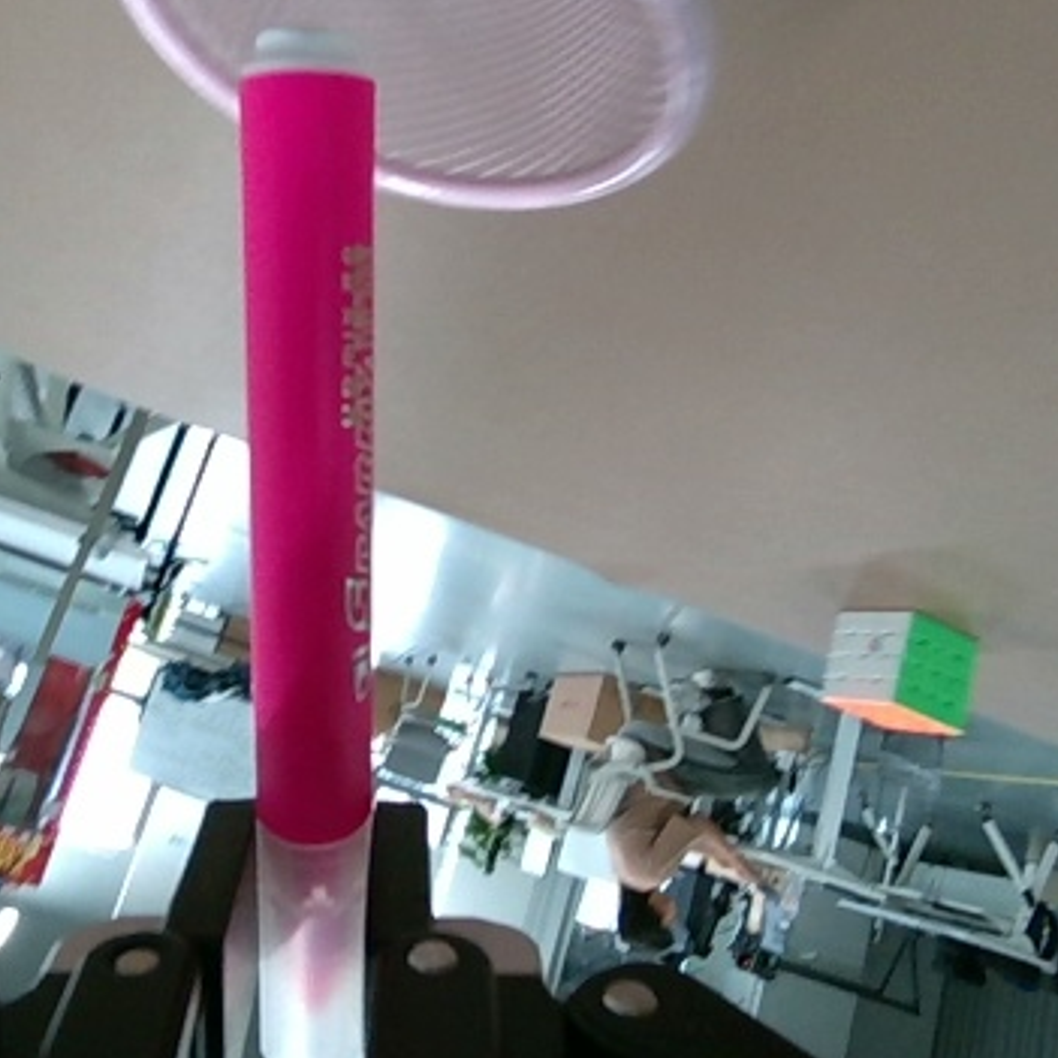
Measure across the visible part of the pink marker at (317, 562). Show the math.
Physical span ≈ 1.4 cm
Edges: (254, 562), (369, 562)
Span in pixels = 369 - 254 = 115 px
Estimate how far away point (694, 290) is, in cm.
41.1
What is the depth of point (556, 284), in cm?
43.8
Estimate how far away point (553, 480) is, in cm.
67.8
